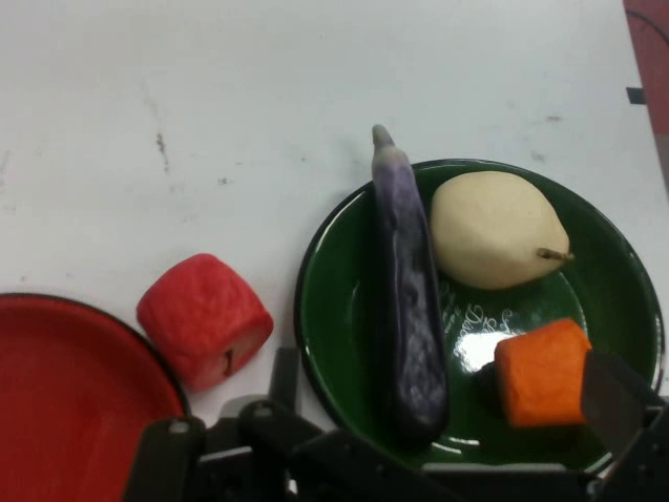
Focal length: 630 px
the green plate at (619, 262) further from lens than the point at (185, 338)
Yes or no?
Yes.
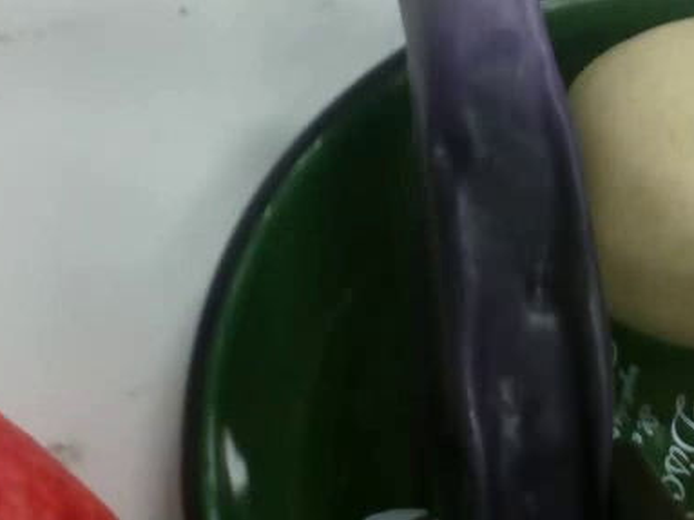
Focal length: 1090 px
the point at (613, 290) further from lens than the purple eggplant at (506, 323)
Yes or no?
Yes.
